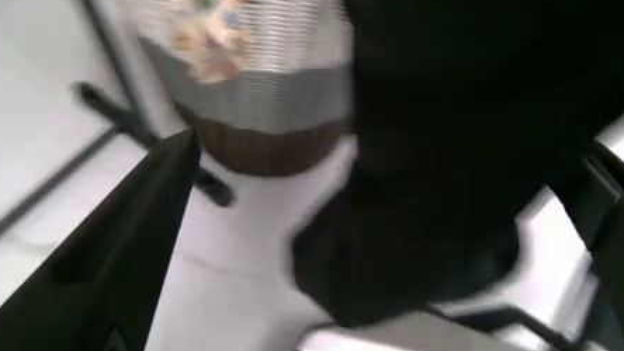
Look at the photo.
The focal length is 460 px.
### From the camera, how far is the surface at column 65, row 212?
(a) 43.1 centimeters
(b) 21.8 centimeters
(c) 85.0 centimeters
c

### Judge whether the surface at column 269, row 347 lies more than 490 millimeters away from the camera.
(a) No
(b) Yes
b

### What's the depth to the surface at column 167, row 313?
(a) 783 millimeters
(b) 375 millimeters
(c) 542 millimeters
a

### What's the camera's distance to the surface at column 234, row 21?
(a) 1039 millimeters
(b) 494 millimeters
b

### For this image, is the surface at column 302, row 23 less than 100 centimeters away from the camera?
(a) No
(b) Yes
b

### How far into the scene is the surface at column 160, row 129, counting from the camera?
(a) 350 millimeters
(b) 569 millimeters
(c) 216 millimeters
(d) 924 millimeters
d

